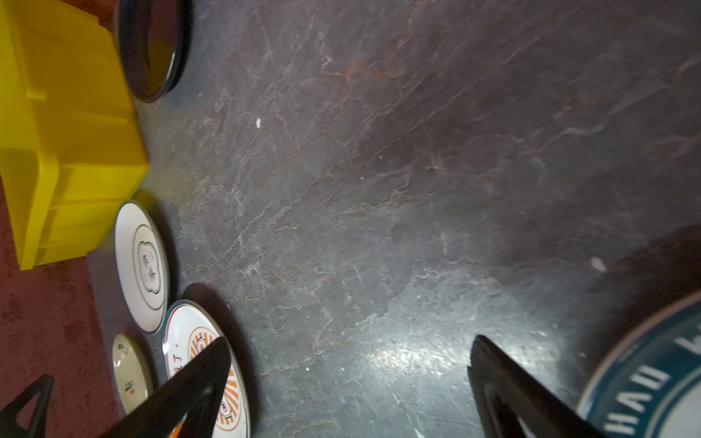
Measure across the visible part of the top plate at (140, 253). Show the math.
Physical size ≈ 17.5 cm
Edge pixels: (131, 201), (153, 332)
Apparent size = √((153 − 131)² + (332 − 201)²) = 133 px
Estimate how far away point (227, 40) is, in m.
0.225
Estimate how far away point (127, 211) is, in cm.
35.4
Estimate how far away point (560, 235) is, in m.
0.112
